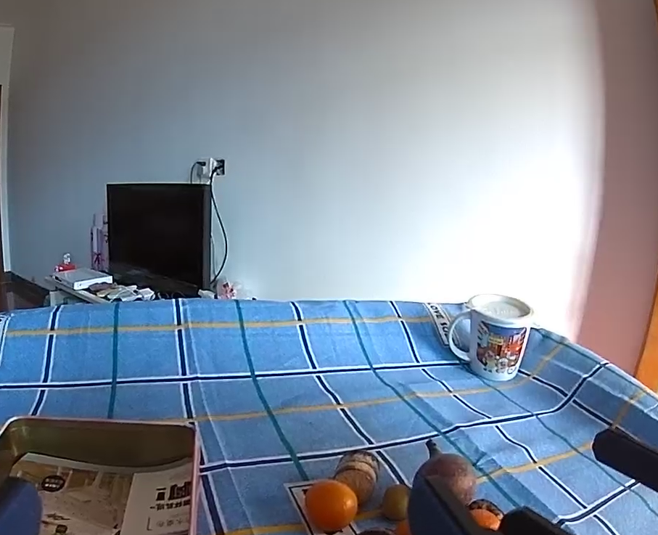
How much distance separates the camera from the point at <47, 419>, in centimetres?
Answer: About 26.6 centimetres from the camera.
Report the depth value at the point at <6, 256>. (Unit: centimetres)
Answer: Approximately 363.1 centimetres.
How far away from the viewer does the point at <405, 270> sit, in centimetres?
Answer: Roughly 146.9 centimetres from the viewpoint.
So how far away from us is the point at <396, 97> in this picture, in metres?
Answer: It's roughly 1.411 metres from the lens.
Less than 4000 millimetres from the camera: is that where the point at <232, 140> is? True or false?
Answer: true
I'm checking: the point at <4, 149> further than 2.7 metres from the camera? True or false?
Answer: true
